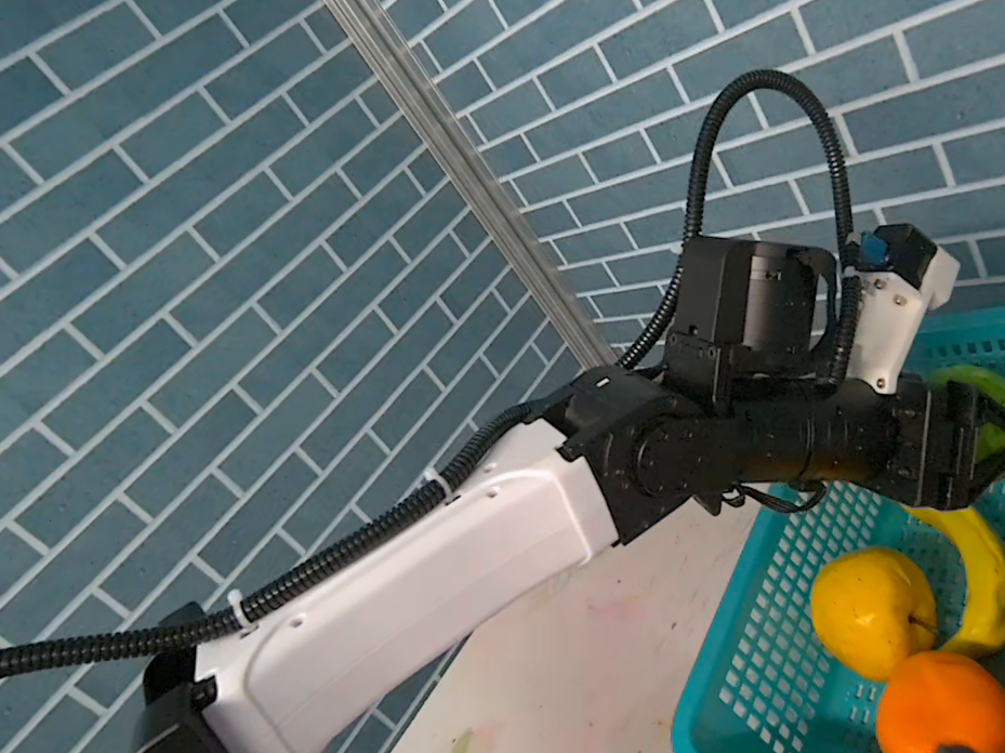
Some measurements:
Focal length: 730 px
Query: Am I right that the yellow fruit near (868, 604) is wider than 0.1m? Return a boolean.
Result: false
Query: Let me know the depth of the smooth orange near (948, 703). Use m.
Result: about 0.406m
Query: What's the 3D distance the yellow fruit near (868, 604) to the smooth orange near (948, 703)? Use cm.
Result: about 6.8cm
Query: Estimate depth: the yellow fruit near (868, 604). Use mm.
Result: about 458mm
